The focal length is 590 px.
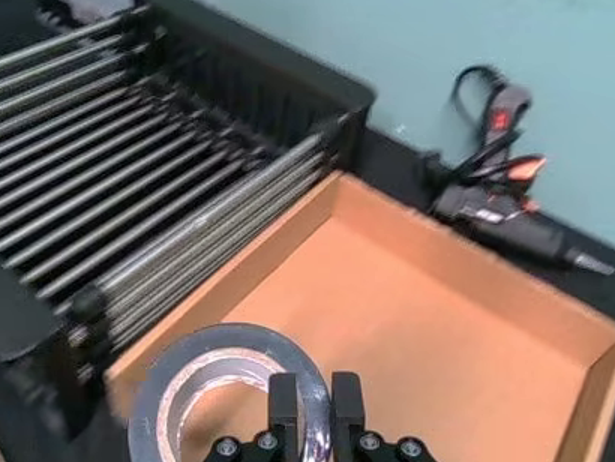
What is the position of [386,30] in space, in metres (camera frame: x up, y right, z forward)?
(0.156, 0.061, 0.455)

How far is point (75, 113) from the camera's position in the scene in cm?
44.8

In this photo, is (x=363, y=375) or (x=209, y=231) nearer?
(x=209, y=231)

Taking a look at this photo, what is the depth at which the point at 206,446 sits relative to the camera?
29.6 cm

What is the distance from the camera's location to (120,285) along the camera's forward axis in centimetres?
26.2

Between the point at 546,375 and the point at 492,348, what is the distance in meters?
0.03

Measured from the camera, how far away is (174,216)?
39.0 cm

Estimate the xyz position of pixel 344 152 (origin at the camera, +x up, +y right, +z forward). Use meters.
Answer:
(0.053, 0.024, 0.394)

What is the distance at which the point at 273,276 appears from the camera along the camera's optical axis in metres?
0.38

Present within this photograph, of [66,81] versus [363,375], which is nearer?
[363,375]

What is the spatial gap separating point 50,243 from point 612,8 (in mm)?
371

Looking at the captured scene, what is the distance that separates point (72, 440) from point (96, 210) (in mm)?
148

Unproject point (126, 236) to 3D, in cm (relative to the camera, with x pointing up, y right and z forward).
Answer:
(-0.3, -11.2, 36.4)

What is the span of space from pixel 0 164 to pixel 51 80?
74 millimetres

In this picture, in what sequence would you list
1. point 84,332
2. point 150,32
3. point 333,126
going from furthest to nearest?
point 150,32, point 333,126, point 84,332

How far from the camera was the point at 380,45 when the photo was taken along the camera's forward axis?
46.6 centimetres

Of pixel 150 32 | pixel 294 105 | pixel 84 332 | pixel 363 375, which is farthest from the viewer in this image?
pixel 150 32

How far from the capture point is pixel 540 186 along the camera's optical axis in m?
0.45

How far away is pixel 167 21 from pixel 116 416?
0.29m

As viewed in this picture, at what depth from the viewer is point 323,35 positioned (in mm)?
493

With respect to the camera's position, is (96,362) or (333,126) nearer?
(96,362)

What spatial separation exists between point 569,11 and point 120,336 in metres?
0.33

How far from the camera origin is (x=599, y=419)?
0.29 meters
